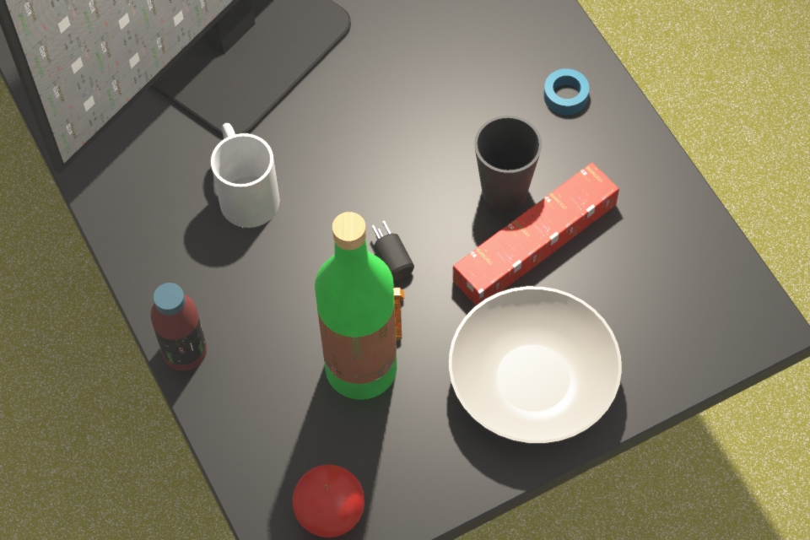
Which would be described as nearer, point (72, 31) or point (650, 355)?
point (72, 31)

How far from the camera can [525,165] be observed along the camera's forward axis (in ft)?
6.254

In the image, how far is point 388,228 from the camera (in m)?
1.910

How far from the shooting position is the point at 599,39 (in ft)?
6.642

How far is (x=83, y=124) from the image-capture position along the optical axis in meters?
1.822

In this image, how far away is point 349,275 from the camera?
5.298 ft

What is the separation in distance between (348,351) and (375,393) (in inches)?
4.36

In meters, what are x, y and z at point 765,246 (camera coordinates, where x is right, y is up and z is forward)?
(0.536, 0.034, 2.577)

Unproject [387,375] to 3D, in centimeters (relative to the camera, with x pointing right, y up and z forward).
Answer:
(-1.8, -10.9, 179.1)

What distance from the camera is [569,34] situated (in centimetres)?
202.9

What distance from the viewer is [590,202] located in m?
1.879

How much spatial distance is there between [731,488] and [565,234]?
0.681 meters

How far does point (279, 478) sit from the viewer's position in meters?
1.773

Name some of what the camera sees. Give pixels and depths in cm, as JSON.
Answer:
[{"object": "bowl", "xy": [535, 364], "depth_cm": 182.5}, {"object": "cup", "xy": [506, 153], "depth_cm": 190.7}]

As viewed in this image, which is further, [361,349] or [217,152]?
[217,152]

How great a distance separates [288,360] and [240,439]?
10.0cm

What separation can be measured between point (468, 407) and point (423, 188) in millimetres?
290

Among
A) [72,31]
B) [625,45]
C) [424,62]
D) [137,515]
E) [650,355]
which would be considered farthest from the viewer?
[625,45]
